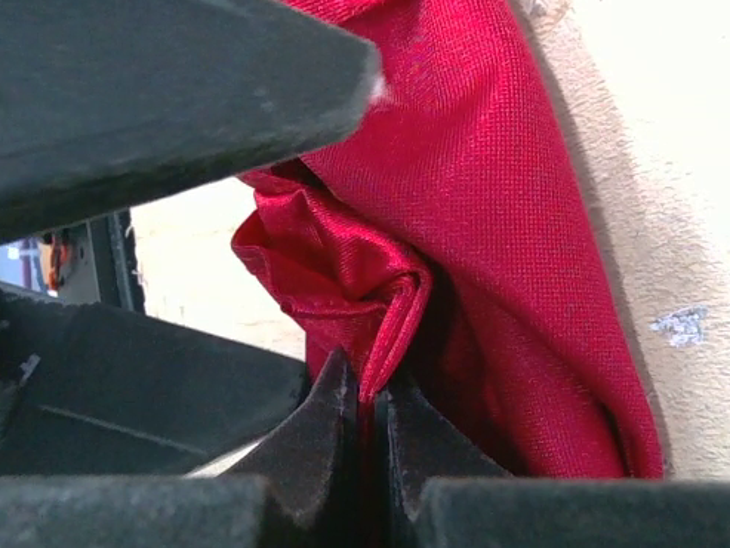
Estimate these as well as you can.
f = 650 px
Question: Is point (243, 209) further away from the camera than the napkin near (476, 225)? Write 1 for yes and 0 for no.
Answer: 1

